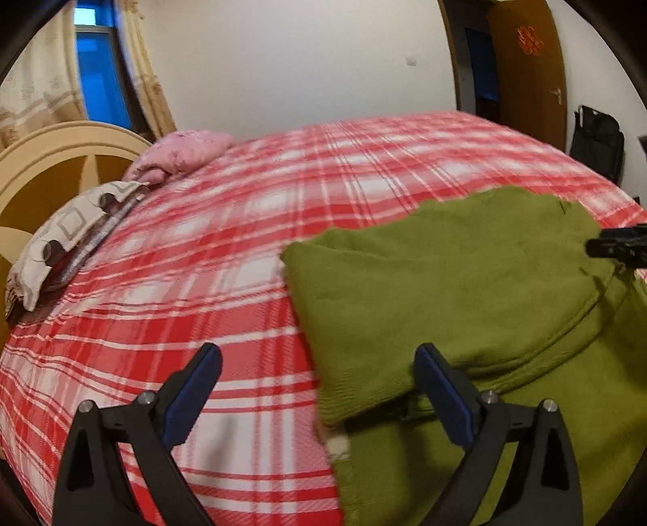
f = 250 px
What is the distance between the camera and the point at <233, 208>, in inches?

15.5 inches

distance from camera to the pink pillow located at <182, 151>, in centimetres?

80.1 centimetres

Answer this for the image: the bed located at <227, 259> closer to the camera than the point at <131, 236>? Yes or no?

Yes

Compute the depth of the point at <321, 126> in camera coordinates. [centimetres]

102.6 centimetres

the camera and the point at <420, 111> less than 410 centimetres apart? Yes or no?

Yes

